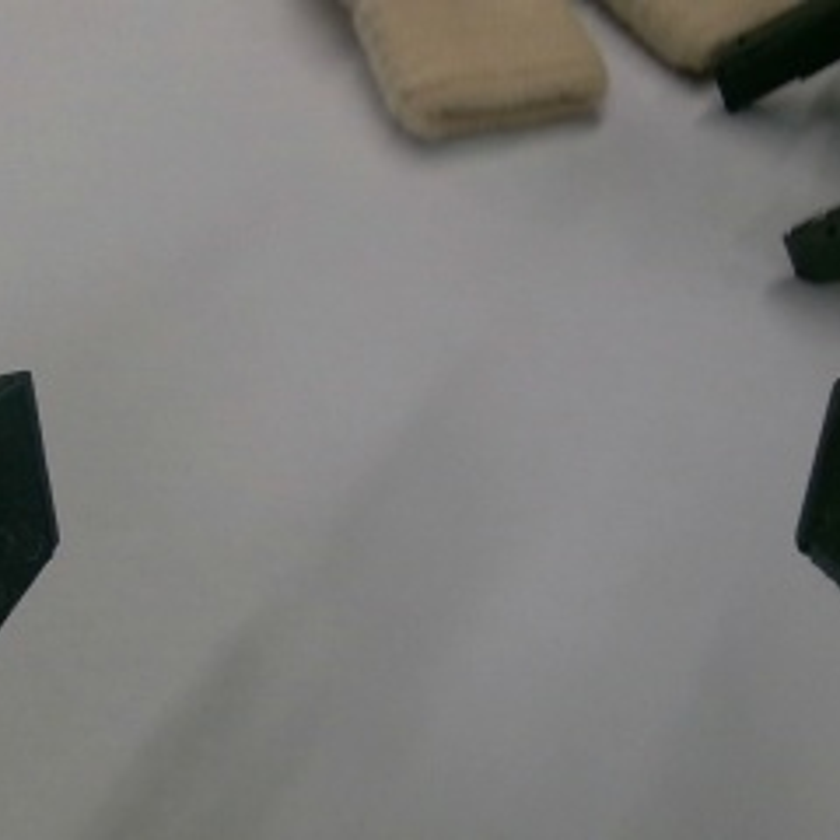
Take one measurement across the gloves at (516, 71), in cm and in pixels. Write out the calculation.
Physical span ≈ 7.3 cm
Edges: (369, 71), (603, 71)
Span in the image = 603 - 369 = 234 px
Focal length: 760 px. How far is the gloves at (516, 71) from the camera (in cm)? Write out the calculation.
Distance = focal length · physical span / span in the image = 760 · 7.3 / 234 = 23.7 cm
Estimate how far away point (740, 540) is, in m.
0.176
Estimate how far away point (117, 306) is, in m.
0.195
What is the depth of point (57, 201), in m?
0.210
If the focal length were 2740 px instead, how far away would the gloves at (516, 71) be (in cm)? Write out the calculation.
Distance = focal length · physical span / span in the image = 2740 · 7.3 / 234 = 85.5 cm
